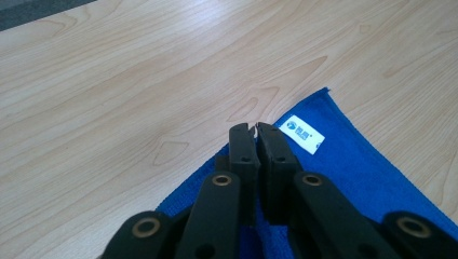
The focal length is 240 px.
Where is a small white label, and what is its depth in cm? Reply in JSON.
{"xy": [295, 127], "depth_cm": 20.3}
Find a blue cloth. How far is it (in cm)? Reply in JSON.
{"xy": [367, 179], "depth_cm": 19.1}
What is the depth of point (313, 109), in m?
0.21
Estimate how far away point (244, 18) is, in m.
0.26
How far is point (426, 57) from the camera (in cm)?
26.3
